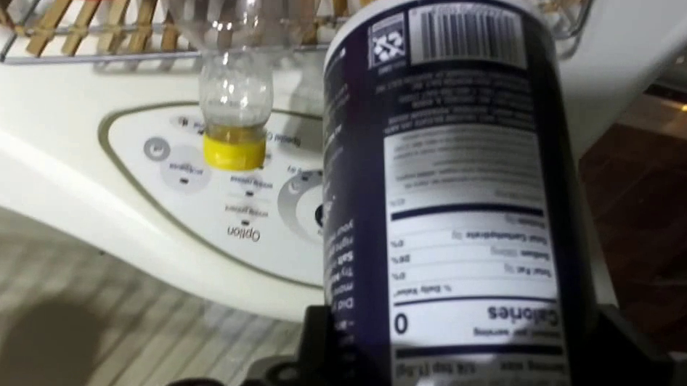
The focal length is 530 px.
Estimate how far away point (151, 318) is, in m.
0.654
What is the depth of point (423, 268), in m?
0.134
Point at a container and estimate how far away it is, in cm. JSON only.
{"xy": [457, 273], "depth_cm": 13.2}
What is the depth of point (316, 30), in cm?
29.9
